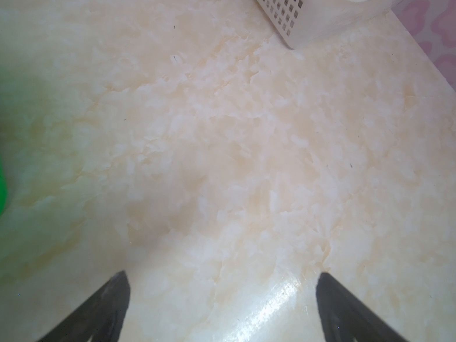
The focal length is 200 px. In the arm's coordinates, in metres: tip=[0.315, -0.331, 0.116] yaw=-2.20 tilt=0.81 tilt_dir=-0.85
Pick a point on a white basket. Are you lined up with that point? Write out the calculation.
White basket: pixel (305, 18)
Spot straight below the gripper: (195, 262)
Error right in the picture ≈ 0.120 m
Error up in the picture ≈ 0.265 m
Picture right, in the arm's axes = (cos(yaw), sin(yaw)) = (cos(-2.20), sin(-2.20)) = (-0.589, -0.808)
Picture up, in the arm's axes = (-sin(yaw), cos(yaw)) = (0.808, -0.589)
Move = error right × picture right + error up × picture up = 0.120 × (-0.589, -0.808) + 0.265 × (0.808, -0.589) = (0.143, -0.253) m
Target = tip + move = (0.315, -0.331) + (0.143, -0.253) = (0.458, -0.584) m
Distance to move = √(0.143² + (-0.253)²) = 0.291 m
Lined up (within 0.02 m)? 0.291 ≥ 0.02, so no
